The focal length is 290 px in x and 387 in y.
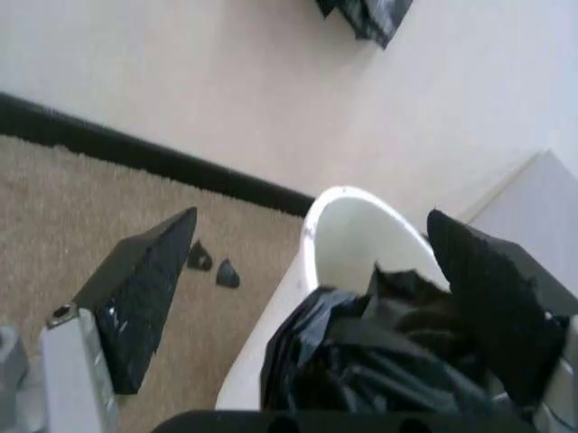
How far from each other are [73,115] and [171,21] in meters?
0.193

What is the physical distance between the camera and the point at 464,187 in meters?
0.916

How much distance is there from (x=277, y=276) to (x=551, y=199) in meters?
0.895

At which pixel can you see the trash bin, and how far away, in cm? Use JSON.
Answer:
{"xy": [348, 238], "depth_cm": 37.0}

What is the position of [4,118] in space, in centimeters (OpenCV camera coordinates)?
(-41.2, -11.0, 41.4)

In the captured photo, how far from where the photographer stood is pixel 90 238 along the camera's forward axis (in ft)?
1.385

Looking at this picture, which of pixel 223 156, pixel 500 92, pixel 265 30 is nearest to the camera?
pixel 265 30

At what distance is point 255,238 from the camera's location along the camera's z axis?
617 mm

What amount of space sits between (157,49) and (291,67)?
0.215 m

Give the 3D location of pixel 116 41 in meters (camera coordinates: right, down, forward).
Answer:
(-0.244, -0.189, 0.406)

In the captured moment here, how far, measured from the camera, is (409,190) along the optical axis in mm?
836

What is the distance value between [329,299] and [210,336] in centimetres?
31.5

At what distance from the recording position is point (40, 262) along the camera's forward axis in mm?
369

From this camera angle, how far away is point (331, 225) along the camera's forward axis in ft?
1.111

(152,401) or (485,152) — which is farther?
(485,152)

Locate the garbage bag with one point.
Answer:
(379, 360)

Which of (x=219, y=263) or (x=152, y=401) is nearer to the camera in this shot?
(x=152, y=401)

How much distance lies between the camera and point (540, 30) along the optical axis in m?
0.625

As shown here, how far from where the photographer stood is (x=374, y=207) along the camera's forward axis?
0.353 meters
